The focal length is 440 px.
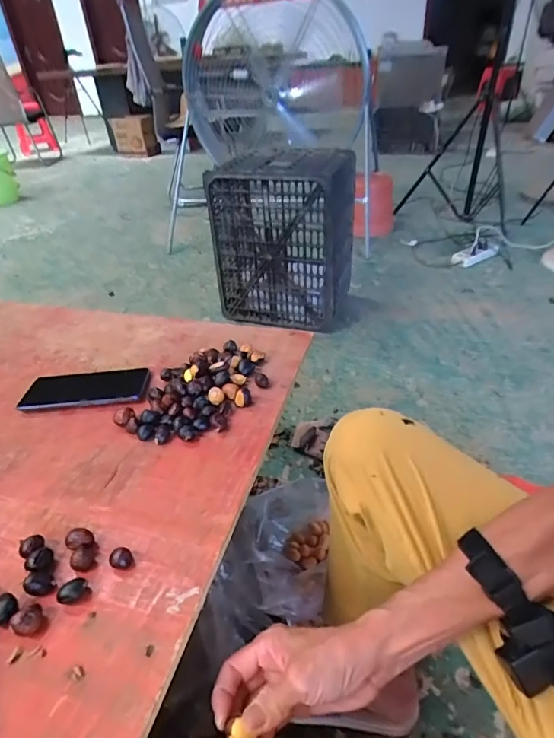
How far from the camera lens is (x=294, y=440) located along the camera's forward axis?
1.071m

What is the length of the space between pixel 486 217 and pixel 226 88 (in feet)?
4.847

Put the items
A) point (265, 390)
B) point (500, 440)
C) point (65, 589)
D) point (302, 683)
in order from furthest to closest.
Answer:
point (500, 440) > point (265, 390) > point (65, 589) > point (302, 683)

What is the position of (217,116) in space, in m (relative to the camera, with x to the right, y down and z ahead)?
(-0.307, -1.297, 2.268)

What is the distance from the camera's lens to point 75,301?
5.926 ft

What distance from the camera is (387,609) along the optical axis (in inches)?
13.93

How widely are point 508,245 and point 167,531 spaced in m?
2.072

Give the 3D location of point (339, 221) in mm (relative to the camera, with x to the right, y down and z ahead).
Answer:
(196, -464, 1391)

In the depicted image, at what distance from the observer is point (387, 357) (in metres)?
1.372

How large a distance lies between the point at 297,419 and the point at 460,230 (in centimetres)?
164.9

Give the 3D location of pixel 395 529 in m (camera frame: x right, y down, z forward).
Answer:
(0.111, 0.151, 0.415)

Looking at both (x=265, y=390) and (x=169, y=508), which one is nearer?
(x=169, y=508)

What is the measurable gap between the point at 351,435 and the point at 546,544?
0.189 metres

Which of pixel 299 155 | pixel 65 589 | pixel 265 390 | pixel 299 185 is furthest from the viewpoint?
pixel 299 155

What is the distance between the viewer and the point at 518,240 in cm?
204.5

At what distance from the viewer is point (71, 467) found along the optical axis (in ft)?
1.631

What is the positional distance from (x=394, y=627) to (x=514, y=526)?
0.415 ft

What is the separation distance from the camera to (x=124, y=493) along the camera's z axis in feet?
1.523

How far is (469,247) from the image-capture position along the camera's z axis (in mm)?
2017

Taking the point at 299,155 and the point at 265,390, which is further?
the point at 299,155

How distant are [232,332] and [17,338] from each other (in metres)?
0.372

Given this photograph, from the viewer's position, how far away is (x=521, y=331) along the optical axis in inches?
57.96
